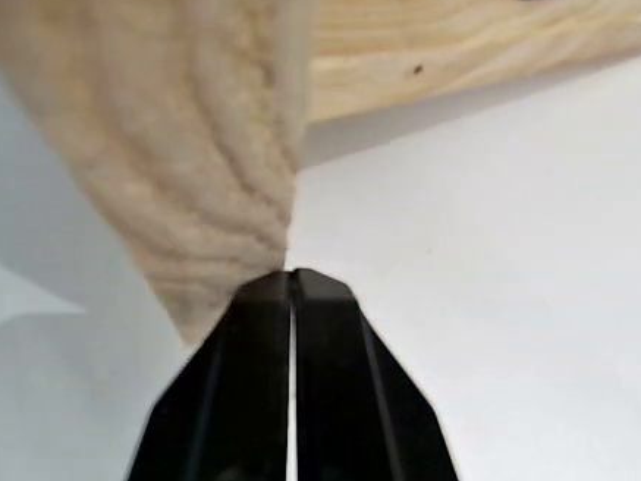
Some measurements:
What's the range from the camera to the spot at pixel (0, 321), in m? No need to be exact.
Depth: 0.11 meters.
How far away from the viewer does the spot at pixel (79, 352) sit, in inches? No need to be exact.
That's 4 inches.
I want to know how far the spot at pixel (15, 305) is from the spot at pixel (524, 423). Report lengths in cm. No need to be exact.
Estimated: 15 centimeters.
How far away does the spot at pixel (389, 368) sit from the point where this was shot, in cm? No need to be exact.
Roughly 7 centimeters from the viewpoint.
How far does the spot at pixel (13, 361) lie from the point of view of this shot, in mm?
Roughly 110 millimeters from the viewpoint.
